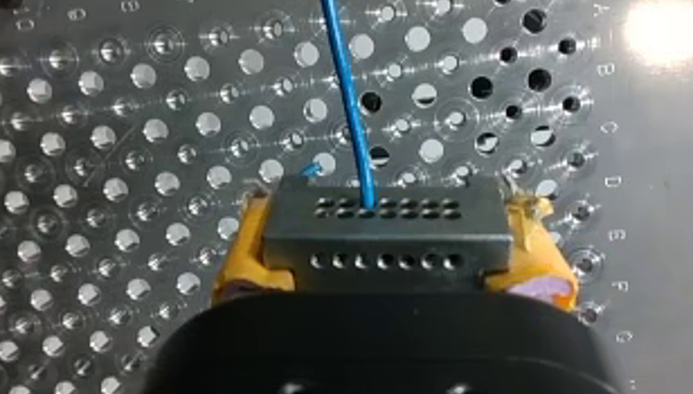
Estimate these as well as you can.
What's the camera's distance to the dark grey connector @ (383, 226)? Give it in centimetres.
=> 11.7
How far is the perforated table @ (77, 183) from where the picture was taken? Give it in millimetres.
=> 266
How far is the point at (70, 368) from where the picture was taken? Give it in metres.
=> 0.284
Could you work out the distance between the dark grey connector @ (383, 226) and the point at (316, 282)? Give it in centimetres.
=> 1.6
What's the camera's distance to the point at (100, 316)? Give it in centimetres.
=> 27.8
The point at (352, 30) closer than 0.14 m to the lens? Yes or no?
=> no
